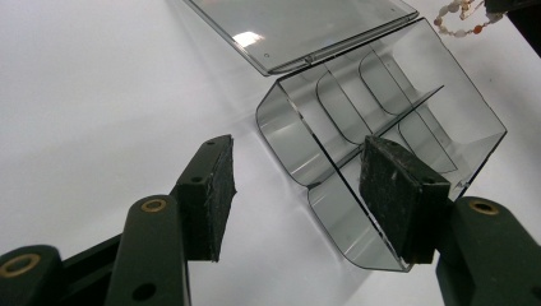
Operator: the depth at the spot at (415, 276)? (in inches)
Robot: 7.9 in.
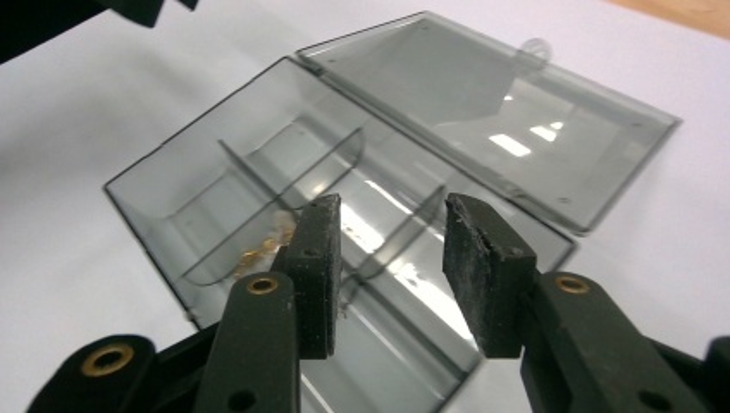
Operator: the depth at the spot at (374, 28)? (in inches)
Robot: 11.5 in.
